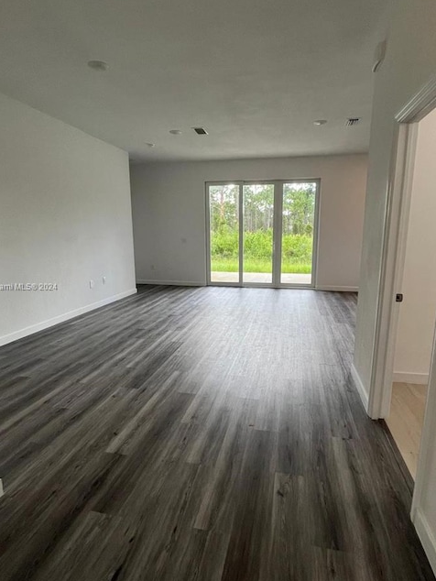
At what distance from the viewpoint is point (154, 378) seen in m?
2.86

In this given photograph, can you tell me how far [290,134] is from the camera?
15.6ft

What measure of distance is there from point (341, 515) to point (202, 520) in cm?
66

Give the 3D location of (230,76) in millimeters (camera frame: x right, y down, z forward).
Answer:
(129, -2077, 2951)

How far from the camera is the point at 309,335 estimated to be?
3881 mm

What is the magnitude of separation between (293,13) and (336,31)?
42 centimetres

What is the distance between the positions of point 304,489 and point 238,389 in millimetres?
1076

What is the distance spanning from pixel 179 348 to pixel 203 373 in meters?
0.69

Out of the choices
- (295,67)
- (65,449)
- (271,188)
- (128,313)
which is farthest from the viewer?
(271,188)

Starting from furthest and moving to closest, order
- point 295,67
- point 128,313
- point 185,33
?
1. point 128,313
2. point 295,67
3. point 185,33

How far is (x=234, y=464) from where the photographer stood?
1.80m

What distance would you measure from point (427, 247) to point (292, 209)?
4246 mm

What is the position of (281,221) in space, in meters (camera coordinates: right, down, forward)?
(1.40, -1.51, 6.60)

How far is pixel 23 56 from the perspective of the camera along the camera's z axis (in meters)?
2.70

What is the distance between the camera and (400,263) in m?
1.88

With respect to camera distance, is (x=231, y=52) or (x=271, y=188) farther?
(x=271, y=188)

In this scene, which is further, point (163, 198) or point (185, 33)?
point (163, 198)

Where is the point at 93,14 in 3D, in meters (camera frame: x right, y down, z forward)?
(-0.85, -1.90, 2.13)

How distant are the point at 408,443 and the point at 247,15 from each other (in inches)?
121

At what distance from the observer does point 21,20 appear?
223 cm

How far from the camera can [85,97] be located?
3.52m

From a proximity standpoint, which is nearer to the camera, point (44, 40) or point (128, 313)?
point (44, 40)

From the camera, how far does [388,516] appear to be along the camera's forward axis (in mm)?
1432
